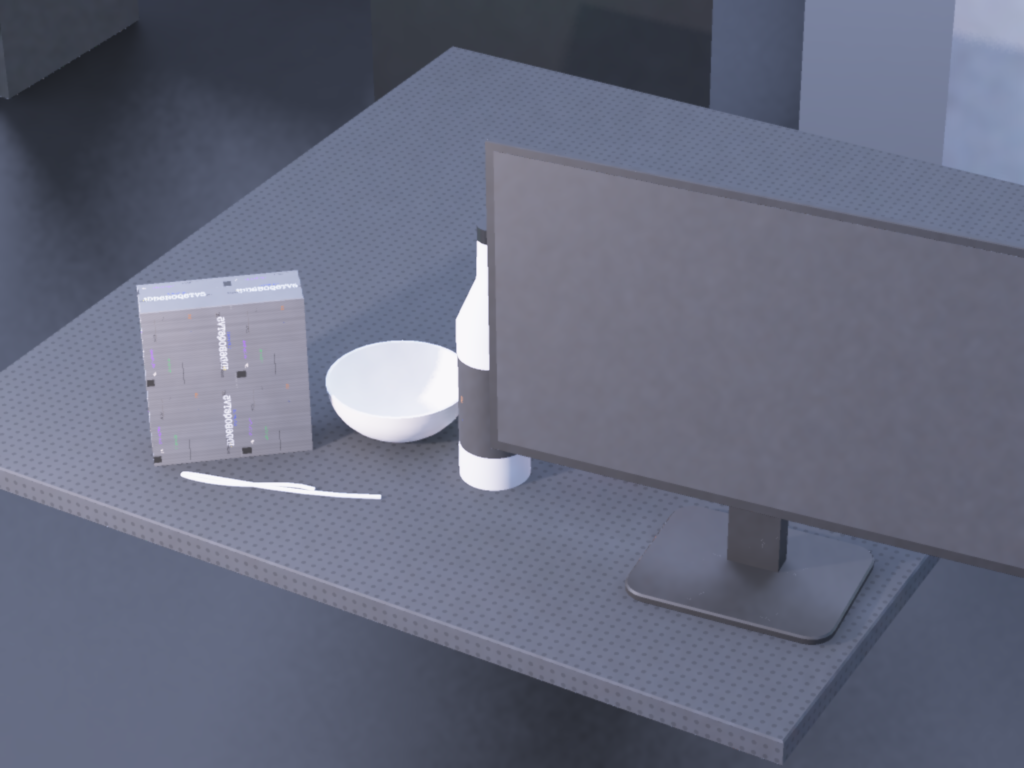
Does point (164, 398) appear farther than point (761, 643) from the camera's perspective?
Yes

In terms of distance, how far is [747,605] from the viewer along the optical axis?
8.924 feet

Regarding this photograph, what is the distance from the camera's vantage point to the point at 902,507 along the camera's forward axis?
2.650 metres

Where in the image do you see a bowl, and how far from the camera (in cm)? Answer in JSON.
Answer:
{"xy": [395, 390], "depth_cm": 306.1}

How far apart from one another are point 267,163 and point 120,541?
1.199 m

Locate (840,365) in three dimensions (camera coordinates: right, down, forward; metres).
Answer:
(0.311, -0.017, 2.598)

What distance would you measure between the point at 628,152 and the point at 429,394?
649 millimetres

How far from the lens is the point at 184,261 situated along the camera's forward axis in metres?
3.336

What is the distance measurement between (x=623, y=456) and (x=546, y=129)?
0.957 m

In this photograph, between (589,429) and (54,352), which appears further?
(54,352)

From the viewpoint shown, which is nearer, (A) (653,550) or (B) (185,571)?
(A) (653,550)

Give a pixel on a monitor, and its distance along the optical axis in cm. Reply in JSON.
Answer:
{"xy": [758, 378], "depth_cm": 264.6}

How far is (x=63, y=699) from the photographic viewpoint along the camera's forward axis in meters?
3.721

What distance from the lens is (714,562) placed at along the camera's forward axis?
9.127 ft

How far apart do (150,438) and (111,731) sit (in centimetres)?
78.4

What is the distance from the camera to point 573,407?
2759 mm

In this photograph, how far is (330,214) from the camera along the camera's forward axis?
343.3 cm

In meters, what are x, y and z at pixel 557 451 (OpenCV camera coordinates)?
(0.046, 0.069, 2.796)

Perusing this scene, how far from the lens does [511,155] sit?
2638 mm
